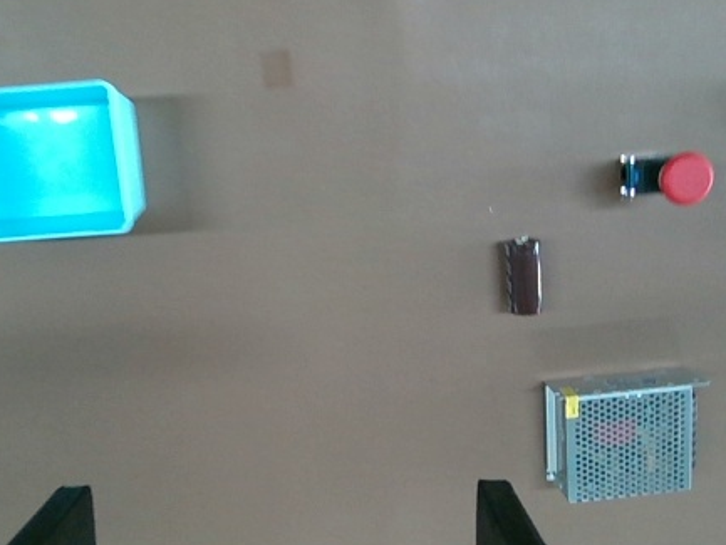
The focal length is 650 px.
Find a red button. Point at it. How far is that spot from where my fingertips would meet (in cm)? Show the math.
Where the fingertips would meet: at (289, 499), depth ≈ 16.4 cm
Red button: at (688, 175), depth ≈ 47.9 cm
Ahead = object depth - fingertip depth = 47.9 - 16.4 = 31.5 cm
Right of the fingertips ≈ 27.5 cm
Down from the fingertips ≈ -12.0 cm
Distance = √(ahead² + right² + down²) = √(31.5² + 27.5² + (-12.0)²) = 43.5 cm
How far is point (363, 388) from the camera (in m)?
0.580
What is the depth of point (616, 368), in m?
0.583
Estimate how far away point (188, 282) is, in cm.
55.8
